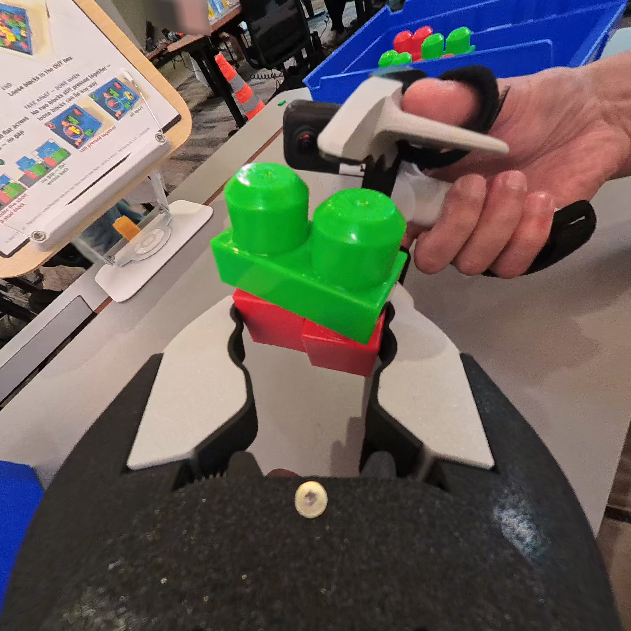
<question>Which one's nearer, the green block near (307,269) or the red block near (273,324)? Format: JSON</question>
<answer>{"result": "green block"}</answer>
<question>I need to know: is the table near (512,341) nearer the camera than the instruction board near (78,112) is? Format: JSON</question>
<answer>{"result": true}</answer>
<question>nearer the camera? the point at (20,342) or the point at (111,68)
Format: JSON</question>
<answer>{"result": "point at (111,68)"}</answer>
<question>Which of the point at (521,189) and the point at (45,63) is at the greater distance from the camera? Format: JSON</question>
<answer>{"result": "point at (45,63)"}</answer>
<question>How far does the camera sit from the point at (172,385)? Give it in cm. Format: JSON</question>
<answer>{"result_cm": 7.7}</answer>
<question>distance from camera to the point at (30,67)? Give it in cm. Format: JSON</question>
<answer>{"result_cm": 30.5}</answer>
